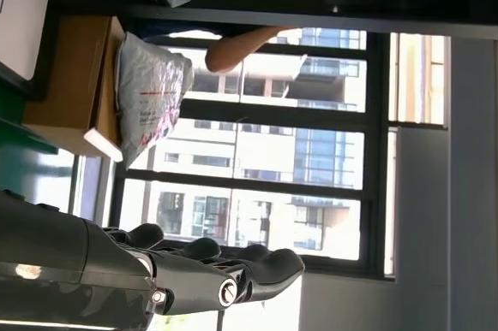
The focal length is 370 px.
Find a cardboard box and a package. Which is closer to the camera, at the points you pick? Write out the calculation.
Cardboard box: at (75, 120), depth ≈ 59.9 cm
Package: at (155, 75), depth ≈ 69.5 cm
Compare the depths: 59.9 < 69.5
Closer: cardboard box
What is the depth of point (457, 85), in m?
2.821
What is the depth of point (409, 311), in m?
2.831
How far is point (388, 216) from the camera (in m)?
2.998
